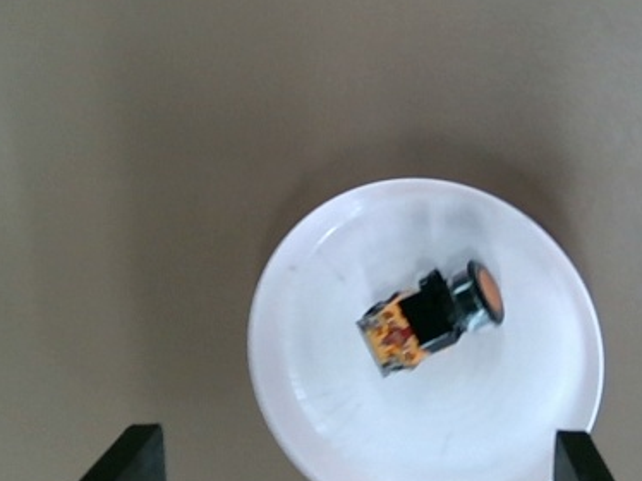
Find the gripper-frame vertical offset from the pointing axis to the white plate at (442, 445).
It's 93 mm down in the gripper's frame.
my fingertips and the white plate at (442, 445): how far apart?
The gap is 208 mm.
